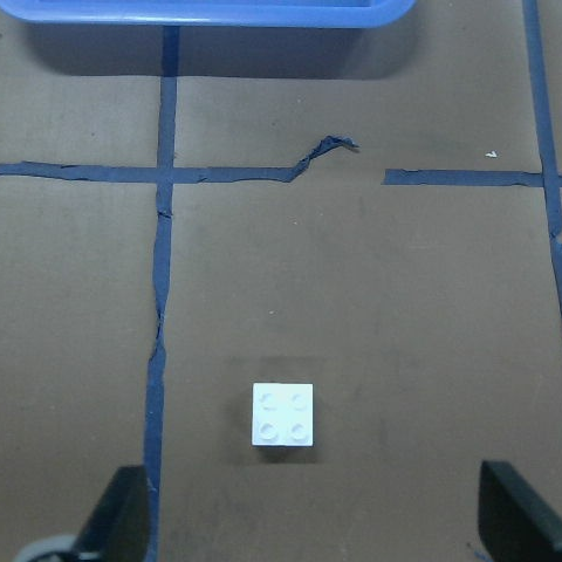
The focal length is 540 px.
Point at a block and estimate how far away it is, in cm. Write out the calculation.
Pixel: (282, 406)
Opposite edges: (282, 383), (282, 445)
Span in the image = 445 - 383 = 62 px
Physical span: about 3.2 cm
Distance = focal length * physical span / span in the image = 540 * 3.2 / 62 = 27.9 cm
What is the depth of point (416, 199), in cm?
33.2
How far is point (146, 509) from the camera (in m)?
0.144
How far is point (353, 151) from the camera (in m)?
0.338
